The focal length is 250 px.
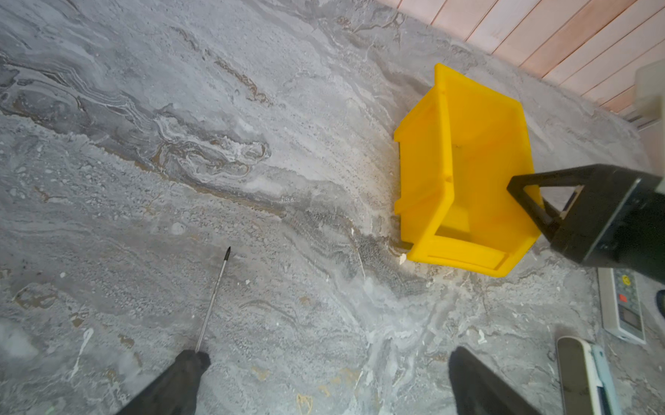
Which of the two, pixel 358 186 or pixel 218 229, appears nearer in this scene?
pixel 218 229

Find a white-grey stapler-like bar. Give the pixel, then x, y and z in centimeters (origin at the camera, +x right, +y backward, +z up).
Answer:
(583, 385), at (27.0, -27.3, -18.0)

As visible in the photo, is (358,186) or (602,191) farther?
(358,186)

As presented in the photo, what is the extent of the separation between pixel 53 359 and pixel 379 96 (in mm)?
379

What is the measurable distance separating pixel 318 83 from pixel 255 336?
0.869 ft

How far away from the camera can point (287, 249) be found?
0.758 feet

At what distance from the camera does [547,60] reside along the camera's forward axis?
1.723 feet

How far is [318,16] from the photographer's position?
0.347m

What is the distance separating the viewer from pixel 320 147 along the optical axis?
28.0 cm

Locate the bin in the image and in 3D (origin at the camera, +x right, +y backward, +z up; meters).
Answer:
[427, 183], at (0.088, -0.240, 0.020)

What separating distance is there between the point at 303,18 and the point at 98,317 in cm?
36.6

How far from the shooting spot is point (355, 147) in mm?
297

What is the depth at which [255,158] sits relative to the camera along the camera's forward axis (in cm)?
24.9

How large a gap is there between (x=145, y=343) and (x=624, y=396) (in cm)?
54.0

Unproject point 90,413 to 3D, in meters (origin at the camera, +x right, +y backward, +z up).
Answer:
(-0.156, -0.152, -0.124)

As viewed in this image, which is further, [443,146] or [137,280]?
[443,146]

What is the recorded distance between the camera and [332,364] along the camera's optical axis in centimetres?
21.3

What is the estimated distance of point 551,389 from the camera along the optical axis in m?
0.285

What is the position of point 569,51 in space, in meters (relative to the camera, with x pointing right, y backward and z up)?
(0.450, -0.509, 0.277)
